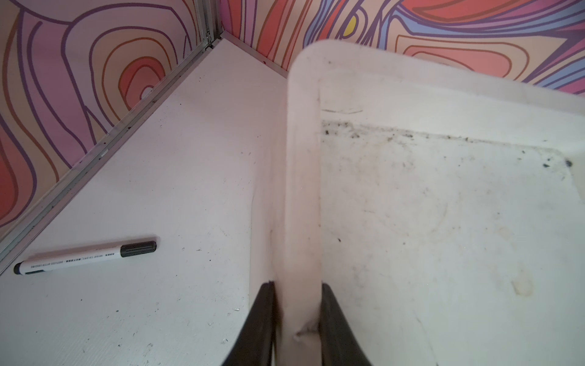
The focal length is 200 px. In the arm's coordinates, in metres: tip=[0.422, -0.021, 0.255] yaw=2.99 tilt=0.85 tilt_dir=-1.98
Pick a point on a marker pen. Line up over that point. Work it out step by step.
Marker pen: at (62, 263)
Going straight down, the gripper lands at: (294, 295)
Gap right in the picture ≈ -0.233 m
Gap up in the picture ≈ 0.012 m
Picture right, in the arm's axes = (cos(yaw), sin(yaw)) = (cos(2.99), sin(2.99)) = (-0.989, 0.151)
Picture up, in the arm's axes = (-sin(yaw), cos(yaw)) = (-0.151, -0.989)
Move = gap right * picture right + gap up * picture up = -0.233 * (-0.989, 0.151) + 0.012 * (-0.151, -0.989) = (0.229, -0.047) m
Goal = tip + move = (0.422, -0.021) + (0.229, -0.047) = (0.651, -0.068) m
Length of the move = sqrt(0.229^2 + (-0.047)^2) = 0.234 m
Already lined up (within 0.02 m)? 0.234 >= 0.02, so no
